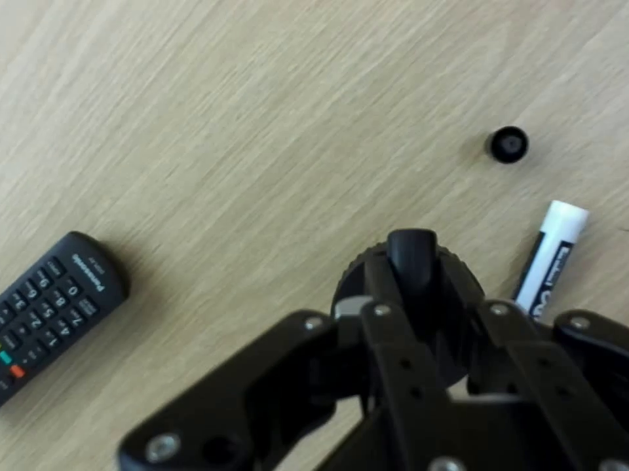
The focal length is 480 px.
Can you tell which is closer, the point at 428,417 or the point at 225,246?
the point at 428,417

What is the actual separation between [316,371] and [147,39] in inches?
9.43

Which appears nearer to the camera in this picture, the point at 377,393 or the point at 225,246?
the point at 377,393

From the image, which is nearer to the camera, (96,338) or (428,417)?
(428,417)

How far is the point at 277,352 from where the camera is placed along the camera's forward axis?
10.8 cm

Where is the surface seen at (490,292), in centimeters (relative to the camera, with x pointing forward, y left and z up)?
(27.3, -10.1, -3.2)

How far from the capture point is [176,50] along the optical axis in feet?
0.914

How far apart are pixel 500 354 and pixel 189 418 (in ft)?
0.222

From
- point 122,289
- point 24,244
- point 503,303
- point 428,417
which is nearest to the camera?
point 428,417

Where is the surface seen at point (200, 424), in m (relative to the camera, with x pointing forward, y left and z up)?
(0.087, 0.020, -0.034)

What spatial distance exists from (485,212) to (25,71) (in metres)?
0.284

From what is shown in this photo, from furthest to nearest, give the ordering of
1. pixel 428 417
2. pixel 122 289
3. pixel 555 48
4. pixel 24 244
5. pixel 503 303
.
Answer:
pixel 24 244
pixel 122 289
pixel 555 48
pixel 503 303
pixel 428 417

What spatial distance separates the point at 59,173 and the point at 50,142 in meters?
0.019

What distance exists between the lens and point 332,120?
27.1cm

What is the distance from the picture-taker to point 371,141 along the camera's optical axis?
0.269m

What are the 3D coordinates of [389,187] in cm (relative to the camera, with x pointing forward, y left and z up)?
(27.2, -4.3, 2.7)

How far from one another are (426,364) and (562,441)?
28 mm

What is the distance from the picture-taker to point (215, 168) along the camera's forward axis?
28.5 cm

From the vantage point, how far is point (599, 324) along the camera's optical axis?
4.60 inches

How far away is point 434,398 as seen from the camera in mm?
87

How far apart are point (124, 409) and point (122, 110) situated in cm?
19.1

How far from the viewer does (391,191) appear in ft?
0.892

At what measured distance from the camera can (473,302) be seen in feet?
0.441
